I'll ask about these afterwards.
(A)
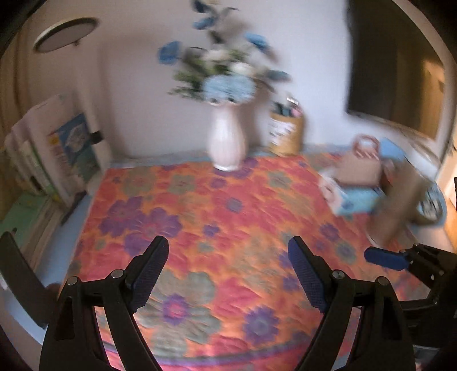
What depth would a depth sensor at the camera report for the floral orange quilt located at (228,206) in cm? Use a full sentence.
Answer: The range from the camera to the floral orange quilt located at (228,206) is 33.8 cm.
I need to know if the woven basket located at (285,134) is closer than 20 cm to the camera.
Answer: no
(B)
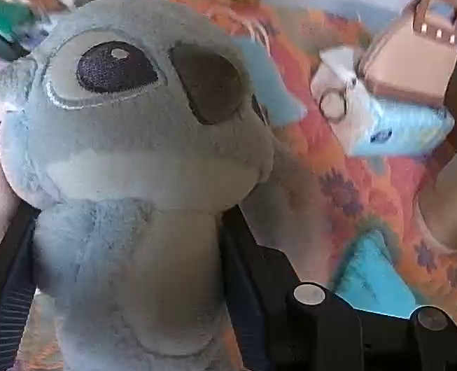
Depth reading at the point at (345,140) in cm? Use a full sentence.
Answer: From the lens, the point at (345,140) is about 37.6 cm away.
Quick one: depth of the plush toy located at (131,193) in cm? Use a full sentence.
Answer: By my estimate, the plush toy located at (131,193) is 9.6 cm from the camera.
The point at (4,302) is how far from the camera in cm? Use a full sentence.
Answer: Along the camera's viewing axis, the point at (4,302) is 7.4 cm out.
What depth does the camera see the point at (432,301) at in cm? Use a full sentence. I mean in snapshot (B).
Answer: The point at (432,301) lies at roughly 31.5 cm from the camera.
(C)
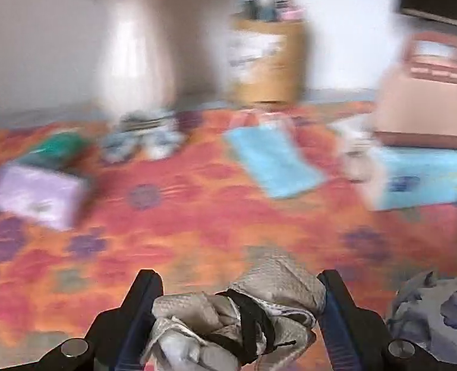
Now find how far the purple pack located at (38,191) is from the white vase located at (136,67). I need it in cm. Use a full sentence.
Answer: The straight-line distance between the white vase located at (136,67) and the purple pack located at (38,191) is 16.9 cm.
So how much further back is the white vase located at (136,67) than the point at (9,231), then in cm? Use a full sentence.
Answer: The distance from the camera to the white vase located at (136,67) exceeds that to the point at (9,231) by 9.9 cm.
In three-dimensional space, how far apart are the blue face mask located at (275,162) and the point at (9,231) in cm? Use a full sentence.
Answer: A straight line from the blue face mask located at (275,162) to the point at (9,231) would be 23.8 cm long.
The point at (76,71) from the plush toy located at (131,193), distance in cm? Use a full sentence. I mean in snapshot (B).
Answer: The distance separating the point at (76,71) and the plush toy located at (131,193) is roughly 3.2 cm.
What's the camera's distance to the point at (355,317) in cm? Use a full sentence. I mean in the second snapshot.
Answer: From where the picture was taken, the point at (355,317) is about 7.9 cm away.
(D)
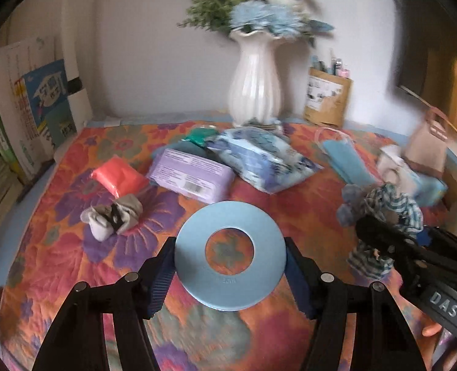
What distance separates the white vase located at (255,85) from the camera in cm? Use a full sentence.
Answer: From where the picture was taken, the white vase located at (255,85) is about 24.9 cm away.
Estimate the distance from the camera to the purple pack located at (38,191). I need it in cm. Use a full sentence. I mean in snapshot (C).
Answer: From the lens, the purple pack located at (38,191) is about 26.7 cm away.
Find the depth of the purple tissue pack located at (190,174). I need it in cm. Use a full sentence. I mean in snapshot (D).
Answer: Relative to the camera, the purple tissue pack located at (190,174) sits at a depth of 18.6 cm.
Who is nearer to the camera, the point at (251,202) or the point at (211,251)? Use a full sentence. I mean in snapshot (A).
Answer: Looking at the point at (251,202) and the point at (211,251), the camera sits closer to the point at (211,251).
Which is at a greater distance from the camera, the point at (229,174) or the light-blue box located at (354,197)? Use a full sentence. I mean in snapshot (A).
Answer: Depth comparison of the point at (229,174) and the light-blue box located at (354,197): the farther is the point at (229,174).
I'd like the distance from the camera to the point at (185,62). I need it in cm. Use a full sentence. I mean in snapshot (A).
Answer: By my estimate, the point at (185,62) is 33.2 cm from the camera.
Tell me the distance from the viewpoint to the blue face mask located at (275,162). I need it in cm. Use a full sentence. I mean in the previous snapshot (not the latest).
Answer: Measured from the camera, the blue face mask located at (275,162) is 32.3 cm away.
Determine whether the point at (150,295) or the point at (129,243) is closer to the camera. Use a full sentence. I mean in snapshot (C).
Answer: Between the point at (150,295) and the point at (129,243), the one that comes first in depth is the point at (150,295).
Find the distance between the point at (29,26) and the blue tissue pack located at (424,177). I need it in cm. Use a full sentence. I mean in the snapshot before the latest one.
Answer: The estimated distance from the blue tissue pack located at (424,177) to the point at (29,26) is 50.3 cm.
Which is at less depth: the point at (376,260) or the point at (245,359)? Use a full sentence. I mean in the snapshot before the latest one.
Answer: Checking the point at (376,260) against the point at (245,359), the one with less depth is the point at (245,359).
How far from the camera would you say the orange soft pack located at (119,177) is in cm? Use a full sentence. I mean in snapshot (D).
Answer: Along the camera's viewing axis, the orange soft pack located at (119,177) is 18.1 cm out.
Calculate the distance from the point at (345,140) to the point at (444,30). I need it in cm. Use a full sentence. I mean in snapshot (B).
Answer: distance from the point at (345,140) to the point at (444,30) is roughly 13.6 cm
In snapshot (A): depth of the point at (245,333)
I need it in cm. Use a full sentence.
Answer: The camera is separated from the point at (245,333) by 16.4 cm.
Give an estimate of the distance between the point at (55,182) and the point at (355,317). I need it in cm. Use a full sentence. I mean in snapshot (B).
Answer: The distance of the point at (55,182) from the point at (355,317) is about 7.1 cm.
